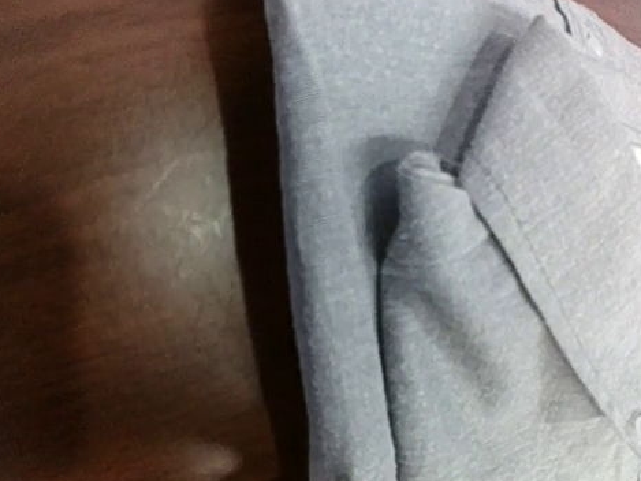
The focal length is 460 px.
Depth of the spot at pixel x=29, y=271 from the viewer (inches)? 3.0
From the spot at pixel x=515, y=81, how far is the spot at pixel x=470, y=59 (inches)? 0.6
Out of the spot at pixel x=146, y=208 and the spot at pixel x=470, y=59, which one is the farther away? spot at pixel x=470, y=59
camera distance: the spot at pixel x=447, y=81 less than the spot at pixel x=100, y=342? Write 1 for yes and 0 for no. 0
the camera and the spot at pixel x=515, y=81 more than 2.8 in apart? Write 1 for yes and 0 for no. 1
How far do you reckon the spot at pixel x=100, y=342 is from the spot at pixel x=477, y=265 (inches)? 3.4
